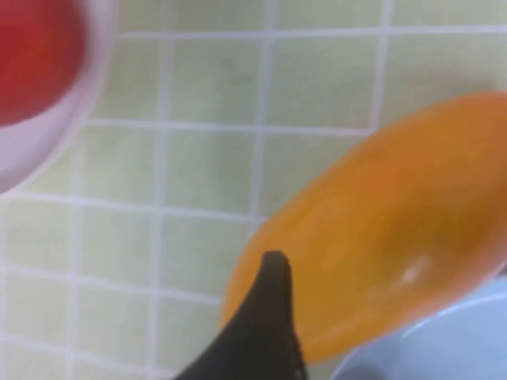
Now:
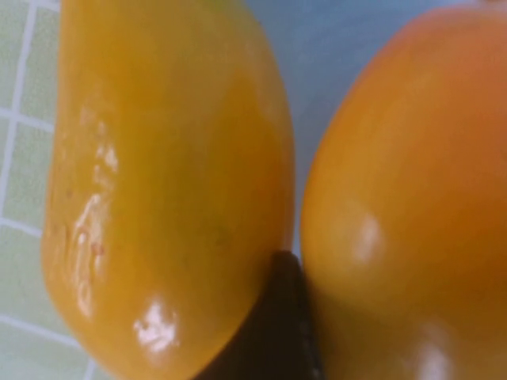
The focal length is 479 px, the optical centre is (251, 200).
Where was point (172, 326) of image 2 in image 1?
out of view
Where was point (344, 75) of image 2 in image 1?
out of view
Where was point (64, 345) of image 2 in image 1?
out of view
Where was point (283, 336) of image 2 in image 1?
on the gripper
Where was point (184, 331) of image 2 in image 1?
out of view
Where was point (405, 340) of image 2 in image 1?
out of view
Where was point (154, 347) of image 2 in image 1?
out of view
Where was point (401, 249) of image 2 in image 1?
out of view
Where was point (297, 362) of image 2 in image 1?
on the gripper
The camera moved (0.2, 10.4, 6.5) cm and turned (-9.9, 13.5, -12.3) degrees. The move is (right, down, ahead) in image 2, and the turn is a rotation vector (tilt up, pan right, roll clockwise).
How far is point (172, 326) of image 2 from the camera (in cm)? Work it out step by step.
Match in image 1: out of view, so can't triangulate
Estimated depth ≈ 10.6 cm
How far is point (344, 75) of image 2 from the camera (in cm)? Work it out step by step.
Match in image 1: out of view, so can't triangulate
Estimated depth ≈ 15.3 cm
